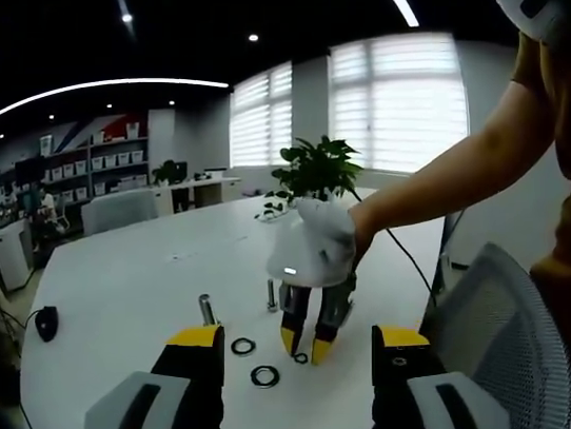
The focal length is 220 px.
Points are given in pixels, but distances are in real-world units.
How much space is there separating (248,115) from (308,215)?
426.5 cm

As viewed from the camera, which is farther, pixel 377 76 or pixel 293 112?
pixel 293 112

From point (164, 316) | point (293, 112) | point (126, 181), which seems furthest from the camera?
point (126, 181)

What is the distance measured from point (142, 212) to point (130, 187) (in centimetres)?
372.5

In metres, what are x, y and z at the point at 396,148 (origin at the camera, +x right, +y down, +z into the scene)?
(1.255, -0.778, 2.245)

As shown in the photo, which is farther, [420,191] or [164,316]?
[164,316]

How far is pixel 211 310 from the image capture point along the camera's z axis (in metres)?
0.285

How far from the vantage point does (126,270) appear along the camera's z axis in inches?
18.96

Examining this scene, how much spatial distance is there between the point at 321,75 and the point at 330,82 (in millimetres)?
191

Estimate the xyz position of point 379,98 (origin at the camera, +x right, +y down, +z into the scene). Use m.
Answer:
(1.105, -1.404, 2.238)

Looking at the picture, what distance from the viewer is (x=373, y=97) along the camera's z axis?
2289 mm

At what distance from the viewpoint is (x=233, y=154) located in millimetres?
4386

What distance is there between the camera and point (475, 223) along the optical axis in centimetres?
168.8

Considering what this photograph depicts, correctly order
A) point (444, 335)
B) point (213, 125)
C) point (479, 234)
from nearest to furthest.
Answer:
point (444, 335) → point (479, 234) → point (213, 125)

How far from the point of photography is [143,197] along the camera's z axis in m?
1.159

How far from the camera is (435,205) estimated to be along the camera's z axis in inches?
8.84

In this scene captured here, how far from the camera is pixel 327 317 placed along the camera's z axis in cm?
22.5

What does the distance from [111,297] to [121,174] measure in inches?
187.82

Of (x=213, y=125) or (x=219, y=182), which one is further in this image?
(x=213, y=125)

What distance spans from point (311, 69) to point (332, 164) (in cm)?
256.2

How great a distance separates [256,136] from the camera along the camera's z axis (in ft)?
12.626

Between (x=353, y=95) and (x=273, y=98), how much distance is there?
1.503 meters

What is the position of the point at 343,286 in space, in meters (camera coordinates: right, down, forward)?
(0.062, 0.075, 0.221)
